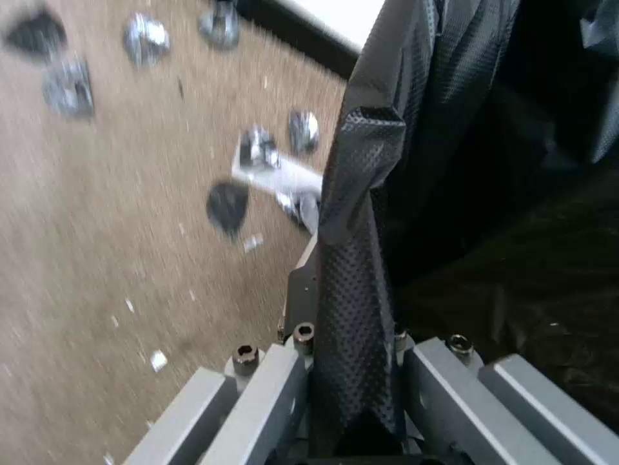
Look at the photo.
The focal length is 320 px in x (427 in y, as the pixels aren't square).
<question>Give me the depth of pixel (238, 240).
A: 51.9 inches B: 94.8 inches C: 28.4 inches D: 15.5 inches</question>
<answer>D</answer>
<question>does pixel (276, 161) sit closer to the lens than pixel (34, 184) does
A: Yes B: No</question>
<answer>B</answer>
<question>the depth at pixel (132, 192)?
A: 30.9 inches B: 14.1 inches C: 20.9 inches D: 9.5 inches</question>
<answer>B</answer>
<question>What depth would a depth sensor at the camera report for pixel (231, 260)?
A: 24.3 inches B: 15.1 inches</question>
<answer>B</answer>
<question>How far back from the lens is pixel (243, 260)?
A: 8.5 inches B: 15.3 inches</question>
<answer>B</answer>
